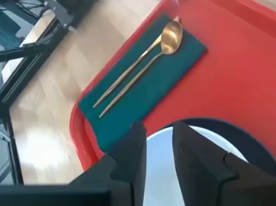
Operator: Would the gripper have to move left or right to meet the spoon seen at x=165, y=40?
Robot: right
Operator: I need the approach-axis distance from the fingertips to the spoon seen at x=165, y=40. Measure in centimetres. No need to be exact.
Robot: 31
